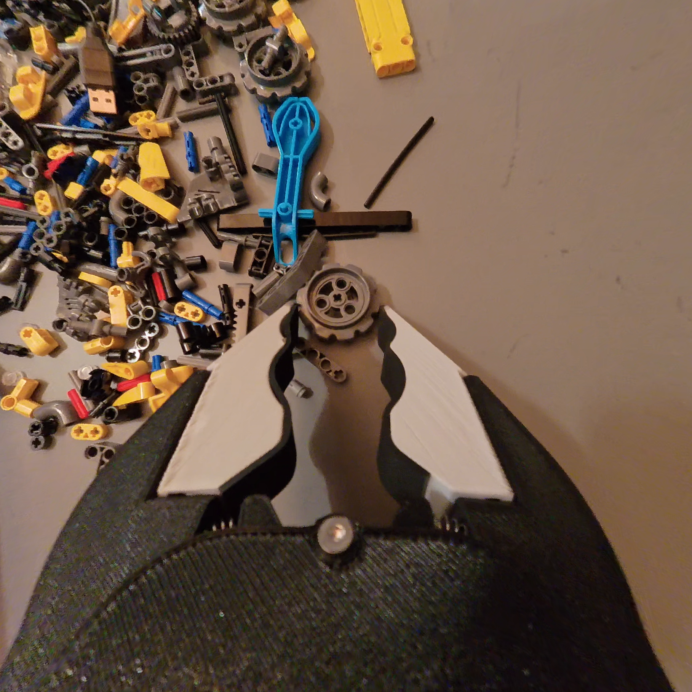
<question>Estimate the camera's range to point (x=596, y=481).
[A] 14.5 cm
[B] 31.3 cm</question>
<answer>A</answer>
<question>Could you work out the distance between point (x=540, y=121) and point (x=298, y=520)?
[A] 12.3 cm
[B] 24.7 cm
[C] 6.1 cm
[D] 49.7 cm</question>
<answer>B</answer>
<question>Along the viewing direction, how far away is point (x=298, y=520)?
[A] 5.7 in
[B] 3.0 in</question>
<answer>A</answer>
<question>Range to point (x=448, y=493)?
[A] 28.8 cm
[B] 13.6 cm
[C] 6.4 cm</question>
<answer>C</answer>
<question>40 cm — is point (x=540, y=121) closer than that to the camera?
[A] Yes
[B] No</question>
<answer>A</answer>
